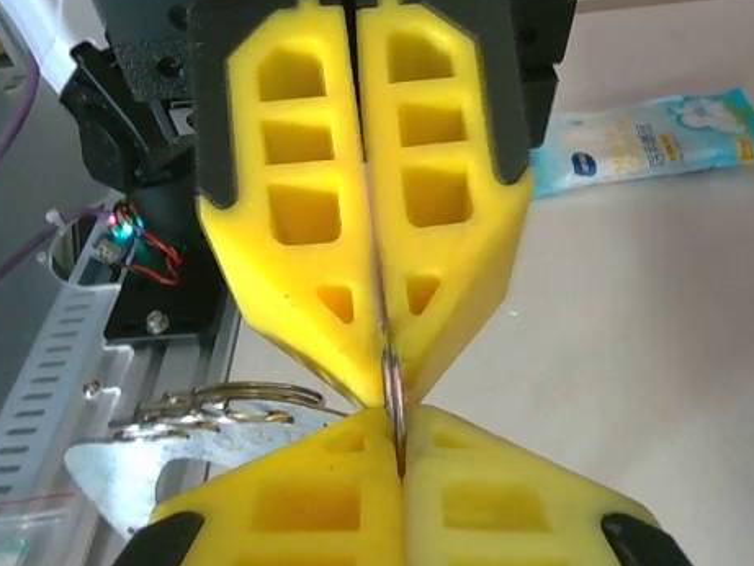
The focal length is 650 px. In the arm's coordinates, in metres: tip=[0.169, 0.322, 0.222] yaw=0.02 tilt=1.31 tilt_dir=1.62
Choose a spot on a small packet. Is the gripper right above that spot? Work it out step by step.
Small packet: at (674, 134)
Going straight down, the gripper lands at: (401, 442)
Offset right in the picture ≈ 0.172 m
Offset up in the picture ≈ 0.321 m
Picture right, in the arm's axes = (cos(yaw), sin(yaw)) = (cos(0.02), sin(0.02)) = (1.000, 0.020)
Picture up, in the arm's axes = (-sin(yaw), cos(yaw)) = (-0.020, 1.000)
Move = offset right · picture right + offset up · picture up = 0.172 · (1.000, 0.020) + 0.321 · (-0.020, 1.000) = (0.166, 0.324) m
New position = tip + move = (0.169, 0.322) + (0.166, 0.324) = (0.335, 0.646) m
Distance to move = √(0.166² + 0.324²) = 0.364 m
Lined up (within 0.02 m)? 0.364 ≥ 0.02, so no
